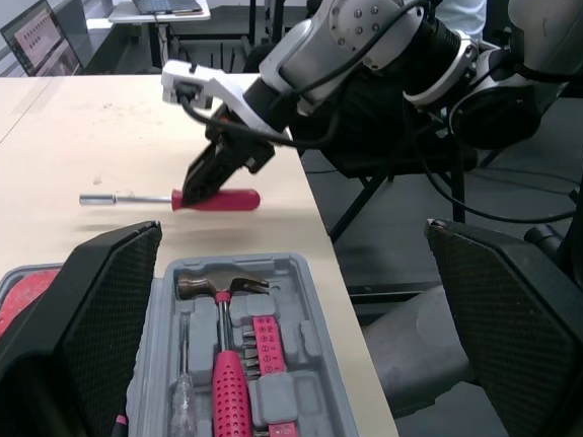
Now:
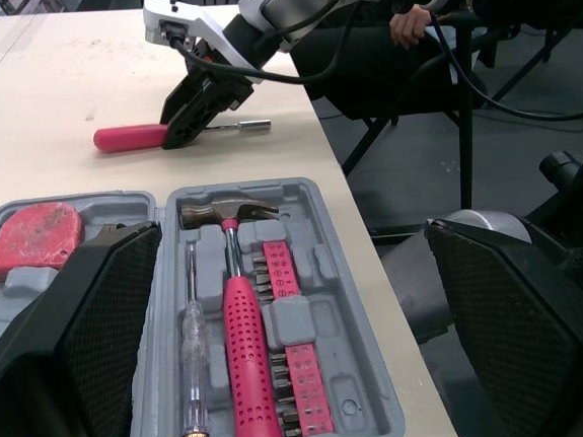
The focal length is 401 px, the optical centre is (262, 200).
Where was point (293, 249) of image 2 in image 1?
[281, 324]
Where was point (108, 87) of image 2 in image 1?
[117, 152]
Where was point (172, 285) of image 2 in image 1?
[166, 357]
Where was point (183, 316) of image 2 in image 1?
[173, 390]
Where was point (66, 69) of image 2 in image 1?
[78, 132]
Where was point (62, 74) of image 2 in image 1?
[74, 137]
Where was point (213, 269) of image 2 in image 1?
[205, 342]
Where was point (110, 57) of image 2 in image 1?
[119, 122]
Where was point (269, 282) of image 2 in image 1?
[256, 357]
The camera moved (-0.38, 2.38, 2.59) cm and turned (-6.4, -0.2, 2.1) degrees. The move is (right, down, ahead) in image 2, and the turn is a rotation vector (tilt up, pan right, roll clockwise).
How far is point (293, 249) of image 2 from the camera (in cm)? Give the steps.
In image 1: (281, 324)
Lens distortion: small
With the camera's turn undone = (281, 324) rotated by (6.4, 0.2, -2.1) degrees = (285, 276)
Shift in y = 276 − 249 = 27 px
Pixels from centre = 276 − 200 = 76 px
Depth = (focal length × move down − pixels from centre × move ahead) / shift = (401 × 2.38 − 76 × 2.59) / 27 = (954.38 − 196.84) / 27 = 757.54 / 27 = 28.1 cm
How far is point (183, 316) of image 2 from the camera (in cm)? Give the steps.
In image 1: (173, 390)
Lens distortion: small
With the camera's turn undone = (173, 390) rotated by (6.4, 0.2, -2.1) degrees = (184, 341)
Shift in y = 341 − 316 = 25 px
Pixels from centre = 341 − 200 = 141 px
Depth = (focal length × move down − pixels from centre × move ahead) / shift = (401 × 2.38 − 141 × 2.59) / 25 = (954.38 − 365.19) / 25 = 589.19 / 25 = 23.6 cm
